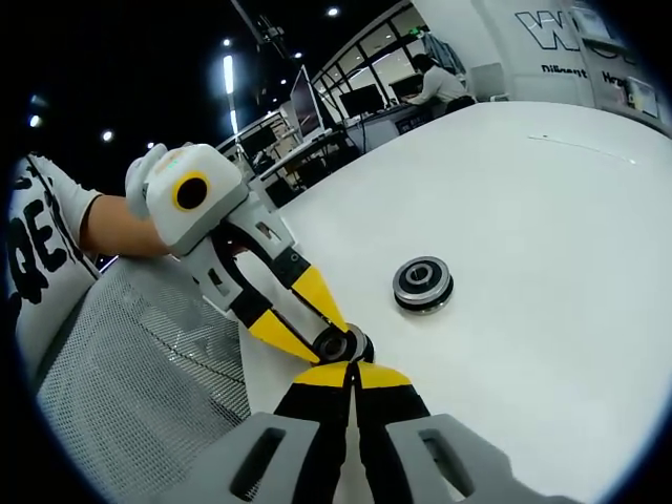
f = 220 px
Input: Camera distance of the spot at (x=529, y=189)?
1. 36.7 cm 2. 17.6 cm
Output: 2. 17.6 cm
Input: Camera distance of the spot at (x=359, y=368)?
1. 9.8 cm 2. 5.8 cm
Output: 1. 9.8 cm
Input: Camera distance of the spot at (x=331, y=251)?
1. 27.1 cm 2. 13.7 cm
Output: 1. 27.1 cm
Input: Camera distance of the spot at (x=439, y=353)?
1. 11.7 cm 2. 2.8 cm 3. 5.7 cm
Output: 1. 11.7 cm
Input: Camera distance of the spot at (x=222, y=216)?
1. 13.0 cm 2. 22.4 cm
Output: 1. 13.0 cm
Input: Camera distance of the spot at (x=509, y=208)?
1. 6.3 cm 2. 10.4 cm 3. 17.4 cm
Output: 3. 17.4 cm
